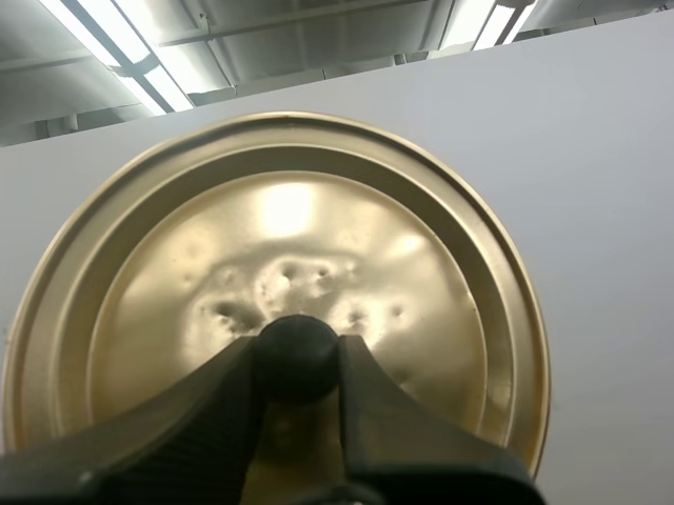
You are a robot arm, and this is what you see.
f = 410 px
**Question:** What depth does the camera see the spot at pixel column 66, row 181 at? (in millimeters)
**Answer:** about 447 millimeters

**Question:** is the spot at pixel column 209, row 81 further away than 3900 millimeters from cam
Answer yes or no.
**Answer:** no

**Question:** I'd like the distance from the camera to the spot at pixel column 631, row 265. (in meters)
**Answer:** about 0.398 meters

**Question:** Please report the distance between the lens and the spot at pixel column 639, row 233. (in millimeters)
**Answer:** about 401 millimeters

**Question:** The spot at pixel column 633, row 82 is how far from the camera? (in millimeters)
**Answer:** about 432 millimeters

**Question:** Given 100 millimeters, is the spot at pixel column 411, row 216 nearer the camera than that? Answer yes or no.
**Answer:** no

